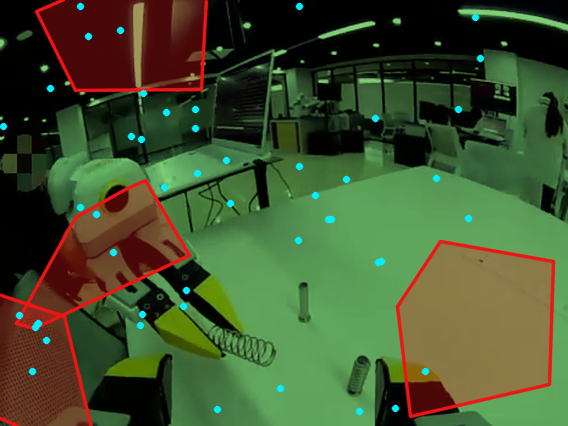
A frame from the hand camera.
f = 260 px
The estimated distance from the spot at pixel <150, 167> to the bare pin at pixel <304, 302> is 63.8 centimetres.
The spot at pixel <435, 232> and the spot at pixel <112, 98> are 675.8 centimetres apart.
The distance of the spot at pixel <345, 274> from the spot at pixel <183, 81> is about 658.9 centimetres.
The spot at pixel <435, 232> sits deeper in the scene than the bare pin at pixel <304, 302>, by 20.1 centimetres.
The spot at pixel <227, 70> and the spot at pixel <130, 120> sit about 604.4 centimetres from each other.
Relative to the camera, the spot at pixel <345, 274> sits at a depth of 40.3 centimetres.
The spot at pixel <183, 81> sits 545.5 centimetres from the camera.
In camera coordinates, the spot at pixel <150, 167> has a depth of 70.4 centimetres.
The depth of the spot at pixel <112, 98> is 477.8 centimetres.
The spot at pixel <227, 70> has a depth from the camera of 68.3 centimetres.
